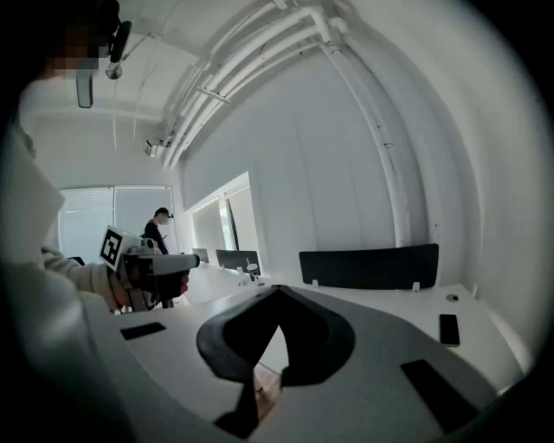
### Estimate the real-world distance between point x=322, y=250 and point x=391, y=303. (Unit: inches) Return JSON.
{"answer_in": 20.5}

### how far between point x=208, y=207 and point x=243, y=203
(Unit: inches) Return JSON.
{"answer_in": 37.3}

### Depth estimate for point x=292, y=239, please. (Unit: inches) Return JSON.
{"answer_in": 39.6}

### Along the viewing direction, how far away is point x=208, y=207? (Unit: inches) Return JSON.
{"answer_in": 84.1}

